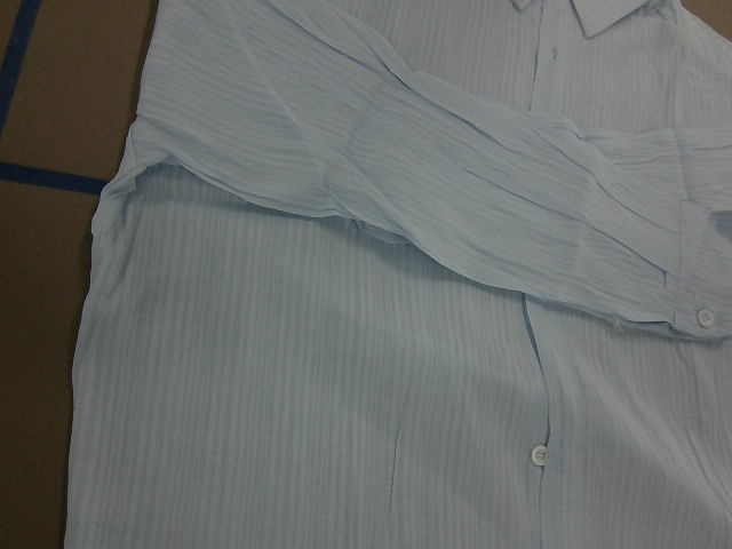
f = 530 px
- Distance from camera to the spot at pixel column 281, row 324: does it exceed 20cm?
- yep
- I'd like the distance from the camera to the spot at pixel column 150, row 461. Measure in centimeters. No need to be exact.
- The camera is 24cm from the spot at pixel column 150, row 461.
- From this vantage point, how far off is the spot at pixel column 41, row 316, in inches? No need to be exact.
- Roughly 10in from the viewpoint.
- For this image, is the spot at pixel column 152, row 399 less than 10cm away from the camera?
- nope
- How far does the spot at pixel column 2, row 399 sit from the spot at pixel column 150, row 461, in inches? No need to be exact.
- roughly 3in
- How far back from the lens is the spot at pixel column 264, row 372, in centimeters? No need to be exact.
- Its depth is about 26cm.
